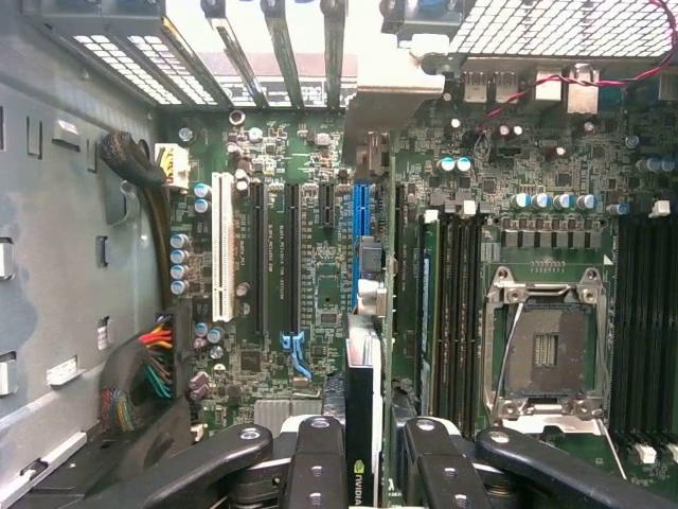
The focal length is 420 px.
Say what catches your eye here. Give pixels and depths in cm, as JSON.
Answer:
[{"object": "empty processor socket", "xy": [547, 349], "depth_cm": 25.6}, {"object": "gpu", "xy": [363, 424], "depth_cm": 11.7}]

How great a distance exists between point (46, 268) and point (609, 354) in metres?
0.30

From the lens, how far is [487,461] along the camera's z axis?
93 mm

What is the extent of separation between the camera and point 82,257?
0.18 m

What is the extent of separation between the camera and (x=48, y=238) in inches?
6.16

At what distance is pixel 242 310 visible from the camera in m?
0.25

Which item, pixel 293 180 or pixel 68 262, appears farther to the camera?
pixel 293 180

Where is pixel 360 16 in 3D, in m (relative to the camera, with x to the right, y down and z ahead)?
(0.008, -0.084, 0.144)

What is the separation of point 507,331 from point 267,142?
185 mm

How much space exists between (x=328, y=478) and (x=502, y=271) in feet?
0.67

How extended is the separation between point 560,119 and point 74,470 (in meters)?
0.29

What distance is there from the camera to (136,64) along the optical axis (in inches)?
7.06

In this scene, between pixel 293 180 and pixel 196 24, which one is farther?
pixel 293 180

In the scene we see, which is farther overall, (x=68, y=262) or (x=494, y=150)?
(x=494, y=150)

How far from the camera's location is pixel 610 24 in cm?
18.0

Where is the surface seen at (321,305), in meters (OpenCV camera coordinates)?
(-0.010, 0.028, 0.255)

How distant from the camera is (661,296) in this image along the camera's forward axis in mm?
256

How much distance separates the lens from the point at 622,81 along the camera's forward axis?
0.23 metres
